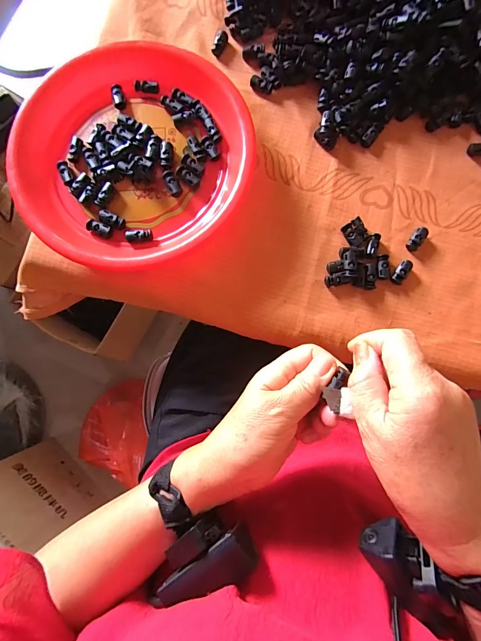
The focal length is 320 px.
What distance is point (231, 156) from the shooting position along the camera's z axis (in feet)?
1.19

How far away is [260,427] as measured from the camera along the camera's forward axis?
0.23 m

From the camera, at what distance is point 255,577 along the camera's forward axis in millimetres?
237

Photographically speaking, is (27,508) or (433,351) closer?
(433,351)

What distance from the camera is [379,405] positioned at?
21.3 centimetres

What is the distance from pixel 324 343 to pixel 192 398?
0.539 feet

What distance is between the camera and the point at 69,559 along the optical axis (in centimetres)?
25.0

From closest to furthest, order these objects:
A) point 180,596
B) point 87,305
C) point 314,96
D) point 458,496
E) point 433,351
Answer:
point 458,496 < point 180,596 < point 433,351 < point 314,96 < point 87,305

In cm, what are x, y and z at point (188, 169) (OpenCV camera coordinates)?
(-5.7, -16.4, 35.3)

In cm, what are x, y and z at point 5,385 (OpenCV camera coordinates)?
(-60.6, 16.8, 83.5)

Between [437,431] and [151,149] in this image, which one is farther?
[151,149]

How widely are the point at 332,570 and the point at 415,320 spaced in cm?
24.9

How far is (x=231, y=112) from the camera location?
357mm

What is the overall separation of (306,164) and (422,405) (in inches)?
11.82

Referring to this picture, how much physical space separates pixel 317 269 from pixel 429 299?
0.414 feet

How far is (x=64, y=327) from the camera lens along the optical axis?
820mm

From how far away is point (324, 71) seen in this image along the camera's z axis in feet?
1.22

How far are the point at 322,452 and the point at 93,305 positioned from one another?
2.429 feet

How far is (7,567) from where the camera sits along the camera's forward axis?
21.4 cm

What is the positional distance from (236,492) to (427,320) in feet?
0.88

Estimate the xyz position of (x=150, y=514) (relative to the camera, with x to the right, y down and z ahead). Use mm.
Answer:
(-68, 146, 244)

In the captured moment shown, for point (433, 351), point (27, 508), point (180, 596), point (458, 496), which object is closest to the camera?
point (458, 496)

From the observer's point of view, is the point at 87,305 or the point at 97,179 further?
the point at 87,305
